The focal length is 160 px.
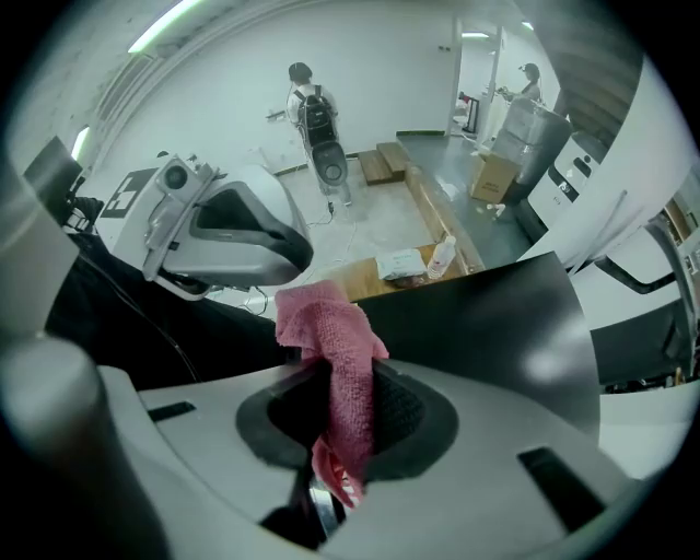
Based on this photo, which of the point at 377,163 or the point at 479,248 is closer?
the point at 479,248

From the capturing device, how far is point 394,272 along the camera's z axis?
636mm

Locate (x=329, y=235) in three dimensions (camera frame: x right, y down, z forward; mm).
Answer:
(-205, -481, 1855)

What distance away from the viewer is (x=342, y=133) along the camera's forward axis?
2213 mm

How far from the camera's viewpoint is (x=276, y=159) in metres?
2.372

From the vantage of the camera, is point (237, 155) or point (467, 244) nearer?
point (467, 244)

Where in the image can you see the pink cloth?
(334,327)

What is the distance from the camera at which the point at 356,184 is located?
221.9 cm

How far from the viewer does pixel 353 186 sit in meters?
2.207

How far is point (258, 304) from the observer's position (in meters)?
1.604

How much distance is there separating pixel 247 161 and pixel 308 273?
2.285 metres

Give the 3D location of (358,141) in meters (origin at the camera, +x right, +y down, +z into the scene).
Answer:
(0.180, -2.329, 2.360)

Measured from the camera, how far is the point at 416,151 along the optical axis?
2015 millimetres

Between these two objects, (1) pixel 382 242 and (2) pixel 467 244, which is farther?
(1) pixel 382 242

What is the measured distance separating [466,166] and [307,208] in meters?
2.275

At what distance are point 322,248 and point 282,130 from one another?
2129 mm

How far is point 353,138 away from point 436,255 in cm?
288.0

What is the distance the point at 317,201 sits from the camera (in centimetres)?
216.4
